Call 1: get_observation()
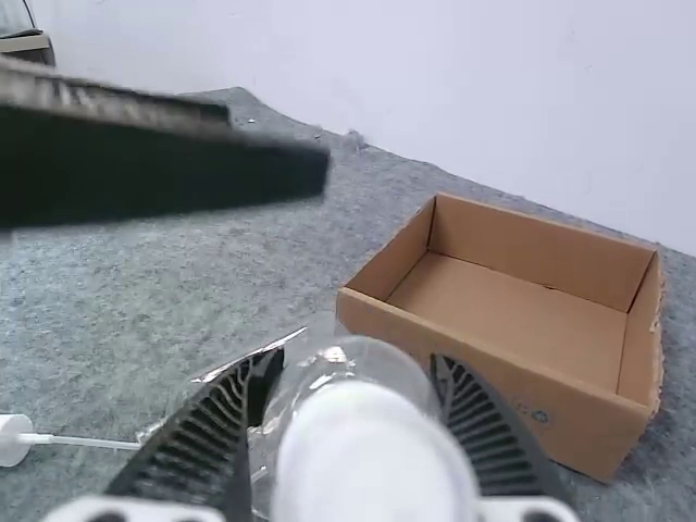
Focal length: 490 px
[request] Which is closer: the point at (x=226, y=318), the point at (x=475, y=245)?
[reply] The point at (x=226, y=318)
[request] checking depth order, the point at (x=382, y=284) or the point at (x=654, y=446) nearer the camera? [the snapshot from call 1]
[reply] The point at (x=654, y=446)
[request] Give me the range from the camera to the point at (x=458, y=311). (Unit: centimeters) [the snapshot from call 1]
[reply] 33.8 cm
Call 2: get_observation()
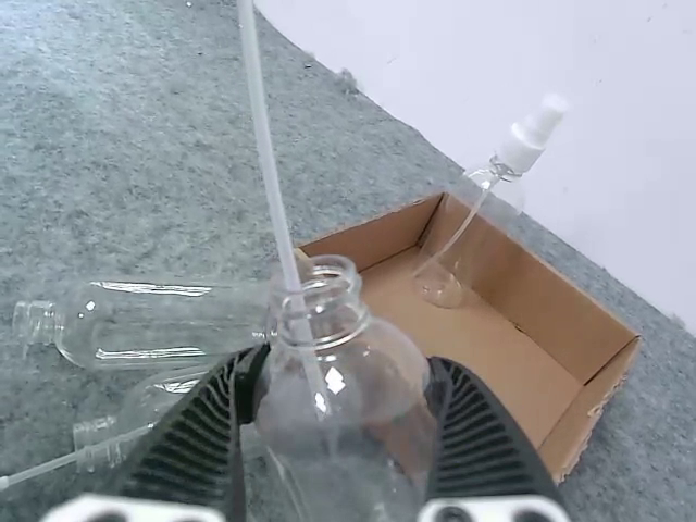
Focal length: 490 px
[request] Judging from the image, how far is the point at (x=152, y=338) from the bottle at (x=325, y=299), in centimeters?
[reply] 16.3 cm
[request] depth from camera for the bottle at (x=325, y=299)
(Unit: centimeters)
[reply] 11.8 cm
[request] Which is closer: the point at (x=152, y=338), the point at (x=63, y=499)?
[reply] The point at (x=63, y=499)
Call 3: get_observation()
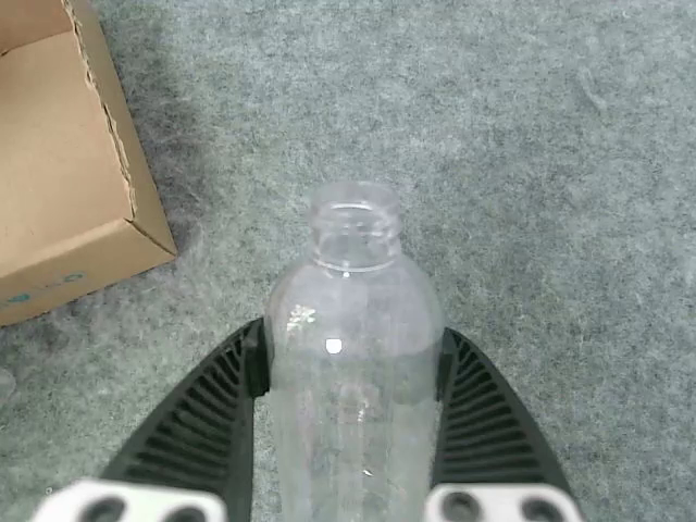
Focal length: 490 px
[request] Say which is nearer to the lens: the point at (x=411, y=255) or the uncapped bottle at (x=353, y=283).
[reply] The uncapped bottle at (x=353, y=283)
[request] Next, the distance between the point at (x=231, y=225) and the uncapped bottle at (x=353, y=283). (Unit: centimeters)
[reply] 13.8 cm
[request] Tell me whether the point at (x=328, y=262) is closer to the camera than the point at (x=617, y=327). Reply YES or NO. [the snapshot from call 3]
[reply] YES
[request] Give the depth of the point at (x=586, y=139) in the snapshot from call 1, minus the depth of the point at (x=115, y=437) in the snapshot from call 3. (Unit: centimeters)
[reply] 21.2 cm
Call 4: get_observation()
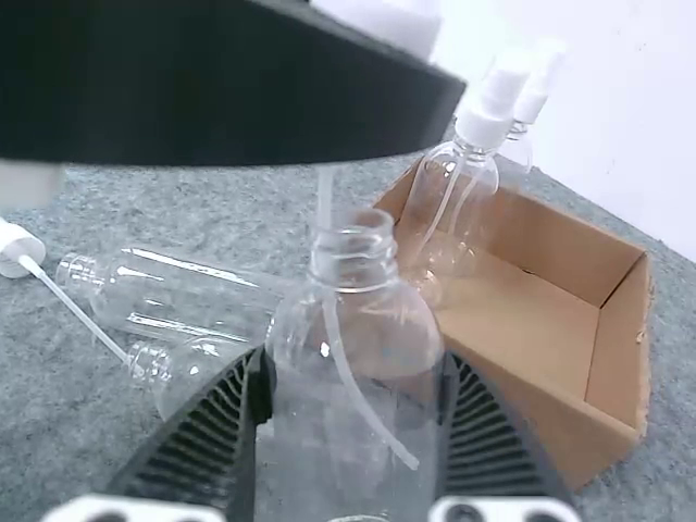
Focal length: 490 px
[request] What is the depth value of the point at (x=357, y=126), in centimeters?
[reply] 6.5 cm
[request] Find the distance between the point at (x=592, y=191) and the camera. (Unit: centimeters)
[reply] 46.0 cm
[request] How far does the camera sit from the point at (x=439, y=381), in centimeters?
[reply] 11.7 cm
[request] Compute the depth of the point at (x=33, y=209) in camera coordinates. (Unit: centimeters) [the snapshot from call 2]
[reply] 28.2 cm
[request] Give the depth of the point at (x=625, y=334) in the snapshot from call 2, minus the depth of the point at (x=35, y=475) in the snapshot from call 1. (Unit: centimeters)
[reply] 7.7 cm
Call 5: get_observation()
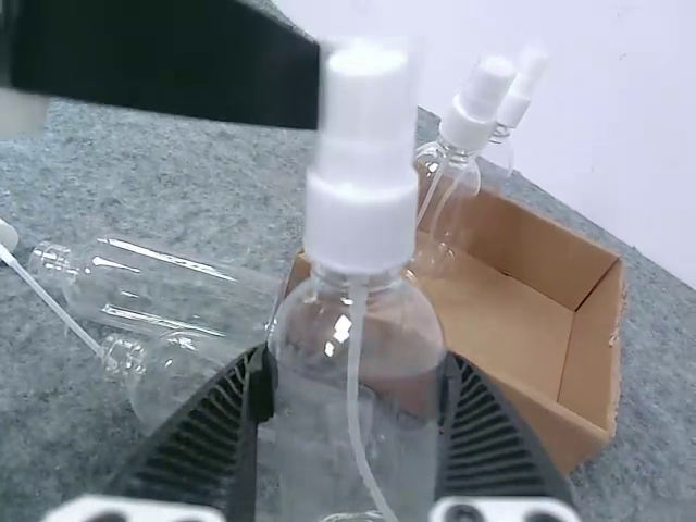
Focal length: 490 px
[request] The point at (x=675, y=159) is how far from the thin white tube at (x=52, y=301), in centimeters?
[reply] 44.9 cm
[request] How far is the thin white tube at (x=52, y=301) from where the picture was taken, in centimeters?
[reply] 23.2 cm
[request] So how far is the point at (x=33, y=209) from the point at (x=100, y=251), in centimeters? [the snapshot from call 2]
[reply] 5.0 cm
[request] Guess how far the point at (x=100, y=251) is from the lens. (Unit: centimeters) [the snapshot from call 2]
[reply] 27.5 cm
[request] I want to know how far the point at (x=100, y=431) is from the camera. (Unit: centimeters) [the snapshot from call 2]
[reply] 20.8 cm
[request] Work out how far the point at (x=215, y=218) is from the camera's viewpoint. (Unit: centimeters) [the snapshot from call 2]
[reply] 32.8 cm
